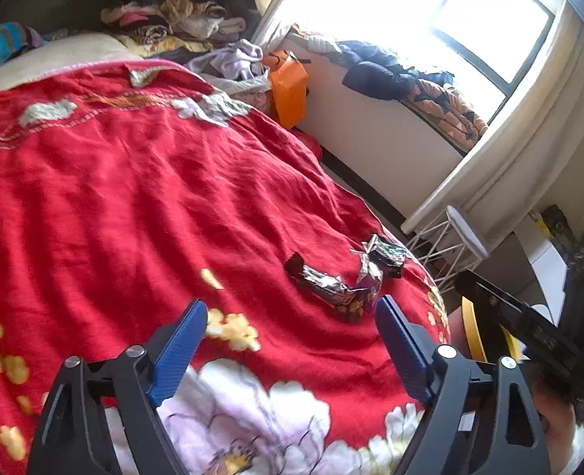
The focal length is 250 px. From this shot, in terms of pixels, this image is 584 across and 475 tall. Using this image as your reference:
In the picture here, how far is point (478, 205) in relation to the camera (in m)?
1.047

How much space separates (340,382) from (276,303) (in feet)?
0.257

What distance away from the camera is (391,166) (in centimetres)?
135.3

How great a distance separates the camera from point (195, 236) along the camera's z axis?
0.584 ft

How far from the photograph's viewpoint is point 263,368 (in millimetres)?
138

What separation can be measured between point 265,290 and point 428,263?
4.726ft

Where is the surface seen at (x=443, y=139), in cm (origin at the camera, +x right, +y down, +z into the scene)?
(85.0, -54.4, 109.5)

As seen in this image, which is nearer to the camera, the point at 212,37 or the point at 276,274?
the point at 276,274

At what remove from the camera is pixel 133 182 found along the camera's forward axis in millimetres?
177

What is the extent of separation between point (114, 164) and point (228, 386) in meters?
0.211

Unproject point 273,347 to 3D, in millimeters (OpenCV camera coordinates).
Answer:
(-12, 74, 152)

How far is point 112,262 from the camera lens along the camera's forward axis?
0.413 feet

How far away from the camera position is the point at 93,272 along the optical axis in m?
0.115

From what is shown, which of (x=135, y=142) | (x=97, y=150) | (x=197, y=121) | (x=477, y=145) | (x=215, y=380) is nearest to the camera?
(x=215, y=380)

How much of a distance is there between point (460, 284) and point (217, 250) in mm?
183

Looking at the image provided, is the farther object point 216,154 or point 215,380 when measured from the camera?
point 216,154

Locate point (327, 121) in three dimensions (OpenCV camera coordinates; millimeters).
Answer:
(231, -742, 1442)

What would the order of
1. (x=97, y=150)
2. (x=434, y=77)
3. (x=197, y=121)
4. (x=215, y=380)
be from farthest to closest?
(x=434, y=77), (x=197, y=121), (x=97, y=150), (x=215, y=380)

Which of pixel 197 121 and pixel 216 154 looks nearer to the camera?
pixel 216 154

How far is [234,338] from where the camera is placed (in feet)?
0.457

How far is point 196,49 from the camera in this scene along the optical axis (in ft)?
3.485

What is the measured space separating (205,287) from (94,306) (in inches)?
3.00

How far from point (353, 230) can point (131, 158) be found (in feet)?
0.891
